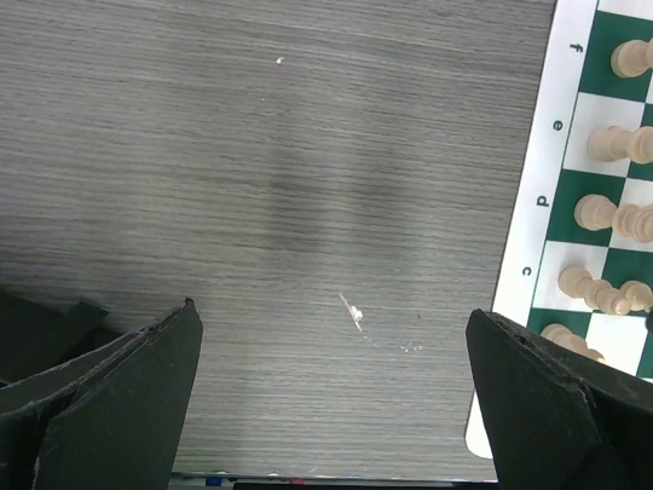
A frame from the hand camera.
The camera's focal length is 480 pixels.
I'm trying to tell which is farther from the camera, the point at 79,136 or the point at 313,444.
The point at 313,444.
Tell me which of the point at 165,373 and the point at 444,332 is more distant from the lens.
The point at 444,332.
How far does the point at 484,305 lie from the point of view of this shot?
Around 24.9 centimeters.
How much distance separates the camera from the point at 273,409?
Around 25.3 centimeters.
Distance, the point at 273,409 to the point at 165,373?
Around 14.6 centimeters.
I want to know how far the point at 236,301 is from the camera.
Around 23.9 centimeters.
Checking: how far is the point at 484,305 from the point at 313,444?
Around 12.1 centimeters.
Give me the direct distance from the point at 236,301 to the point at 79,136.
Around 10.3 centimeters.
